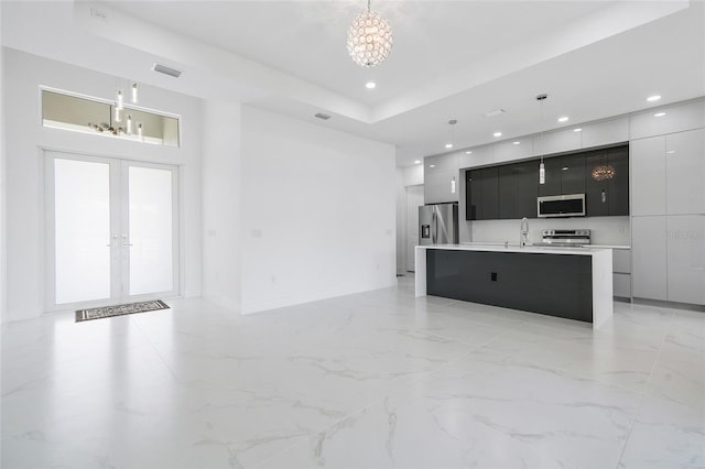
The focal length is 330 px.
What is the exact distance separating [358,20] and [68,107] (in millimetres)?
4769

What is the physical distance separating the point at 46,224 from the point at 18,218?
33 centimetres

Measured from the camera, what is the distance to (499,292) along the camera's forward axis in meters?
4.80

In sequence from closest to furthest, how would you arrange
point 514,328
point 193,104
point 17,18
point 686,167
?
point 17,18
point 514,328
point 686,167
point 193,104

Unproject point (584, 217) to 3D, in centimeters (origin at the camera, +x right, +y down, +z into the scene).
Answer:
(405, -30, 578)

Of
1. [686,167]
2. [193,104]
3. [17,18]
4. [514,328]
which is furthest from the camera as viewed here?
[193,104]

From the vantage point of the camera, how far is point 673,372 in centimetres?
261

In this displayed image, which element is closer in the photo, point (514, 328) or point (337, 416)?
point (337, 416)

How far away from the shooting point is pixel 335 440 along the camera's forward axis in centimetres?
178

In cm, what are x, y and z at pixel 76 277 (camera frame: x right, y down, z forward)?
(-412, 65, 493)

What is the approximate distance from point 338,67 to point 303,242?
2.60 m

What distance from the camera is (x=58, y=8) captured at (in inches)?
102

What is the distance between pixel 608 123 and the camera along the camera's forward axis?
5.19 meters

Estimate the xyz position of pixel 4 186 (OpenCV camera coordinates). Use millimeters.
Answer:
(-4444, -613, 4230)

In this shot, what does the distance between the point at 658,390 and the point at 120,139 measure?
706 cm

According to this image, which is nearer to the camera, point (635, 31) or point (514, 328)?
point (635, 31)

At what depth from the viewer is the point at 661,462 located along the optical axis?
1.61 metres

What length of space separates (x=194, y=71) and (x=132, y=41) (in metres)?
0.59

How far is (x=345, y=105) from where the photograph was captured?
504cm

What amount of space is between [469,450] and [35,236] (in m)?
5.74

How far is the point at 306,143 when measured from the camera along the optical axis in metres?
5.39

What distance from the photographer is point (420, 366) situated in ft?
9.03

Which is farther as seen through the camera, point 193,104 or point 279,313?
point 193,104
